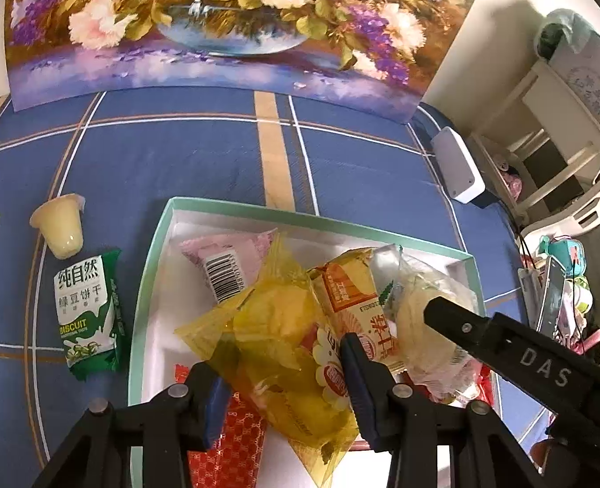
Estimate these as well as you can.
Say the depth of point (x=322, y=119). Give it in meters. 0.309 m
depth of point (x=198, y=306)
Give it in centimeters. 16.8 cm
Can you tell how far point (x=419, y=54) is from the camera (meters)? 0.279 m
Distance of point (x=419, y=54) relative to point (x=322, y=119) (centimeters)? 17.7 cm
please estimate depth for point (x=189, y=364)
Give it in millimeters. 150 mm
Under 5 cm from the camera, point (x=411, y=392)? no
